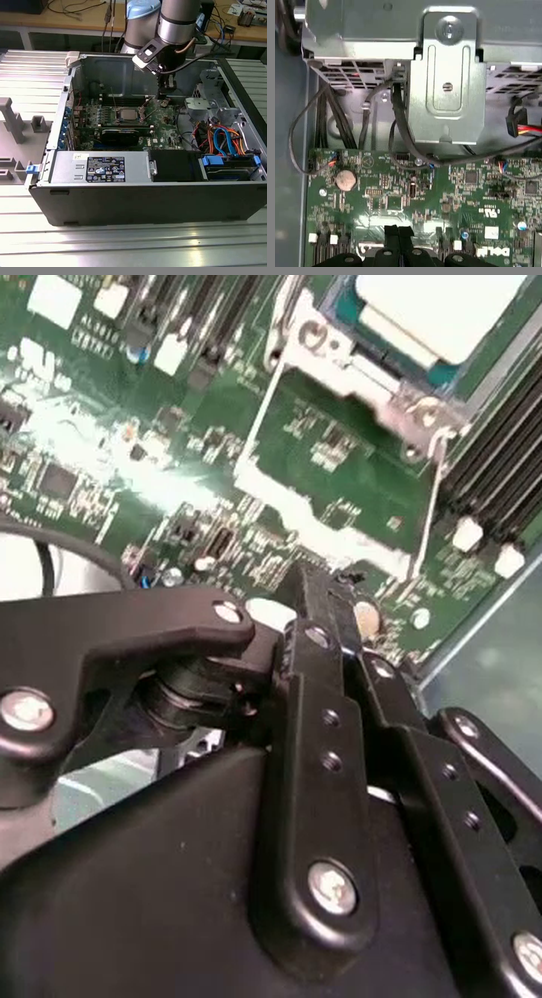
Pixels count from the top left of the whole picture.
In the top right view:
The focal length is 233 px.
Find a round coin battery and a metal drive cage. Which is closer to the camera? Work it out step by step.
Round coin battery: pixel (346, 179), depth ≈ 22.7 cm
Metal drive cage: pixel (446, 88), depth ≈ 14.8 cm
Compare the depths: 14.8 < 22.7
Closer to the camera: metal drive cage
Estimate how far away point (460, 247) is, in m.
0.209
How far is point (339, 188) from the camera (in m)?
0.233
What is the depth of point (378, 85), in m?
0.222
